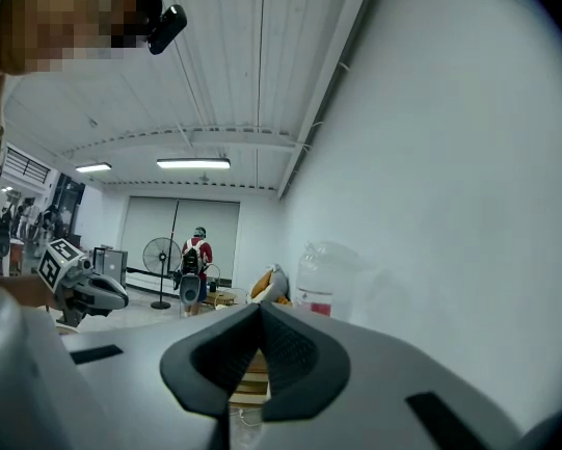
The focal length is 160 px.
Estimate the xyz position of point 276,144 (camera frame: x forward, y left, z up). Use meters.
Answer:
(2.005, 0.042, 1.089)

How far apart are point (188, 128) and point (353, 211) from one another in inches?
92.02

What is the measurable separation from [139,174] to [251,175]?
3.034 metres

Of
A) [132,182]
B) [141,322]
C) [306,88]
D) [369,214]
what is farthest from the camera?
[132,182]

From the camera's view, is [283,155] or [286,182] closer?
[283,155]

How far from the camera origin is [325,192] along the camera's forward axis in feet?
4.967

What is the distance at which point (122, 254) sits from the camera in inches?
82.46

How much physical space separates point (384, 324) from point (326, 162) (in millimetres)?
1420

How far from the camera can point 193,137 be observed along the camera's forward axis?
6.131ft

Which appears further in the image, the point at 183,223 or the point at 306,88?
the point at 183,223

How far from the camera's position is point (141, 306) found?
2.300 meters

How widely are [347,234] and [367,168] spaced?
449 mm

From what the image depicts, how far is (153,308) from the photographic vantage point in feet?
7.830

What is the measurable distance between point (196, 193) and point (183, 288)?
2707 millimetres

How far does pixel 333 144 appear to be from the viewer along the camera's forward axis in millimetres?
1353

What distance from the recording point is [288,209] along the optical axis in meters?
3.312

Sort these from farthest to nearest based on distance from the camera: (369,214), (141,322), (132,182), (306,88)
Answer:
(132,182) → (141,322) → (306,88) → (369,214)

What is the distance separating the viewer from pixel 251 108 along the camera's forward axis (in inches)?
62.71

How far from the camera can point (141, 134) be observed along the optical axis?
1.736 m

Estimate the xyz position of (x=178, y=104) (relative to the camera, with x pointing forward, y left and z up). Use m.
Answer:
(1.387, 1.207, 1.485)

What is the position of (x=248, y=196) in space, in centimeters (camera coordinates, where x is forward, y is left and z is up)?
(405.0, 84.6, 74.8)

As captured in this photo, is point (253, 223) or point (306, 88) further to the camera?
point (253, 223)

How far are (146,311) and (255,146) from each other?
3.569 metres
